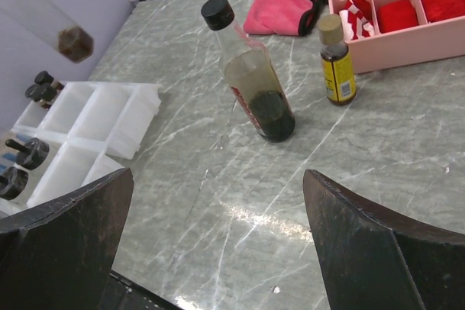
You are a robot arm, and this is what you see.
Operator: Operator question: is the tall bottle at pixel 245,64 to the gripper's left in this view? Answer yes or no.
Robot: No.
Operator: Test item: indicate whether the small yellow-labelled bottle at pixel 335,53 is located left or right of the gripper.
Robot: right
Operator: What's the along-axis gap between the gripper tips and the tall bottle at pixel 245,64? (in inches)
Robot: 8.6
Operator: How far should I advance the hand so its fingertips are level with the small yellow-labelled bottle at pixel 335,53? (in inches)
Robot: 10.2
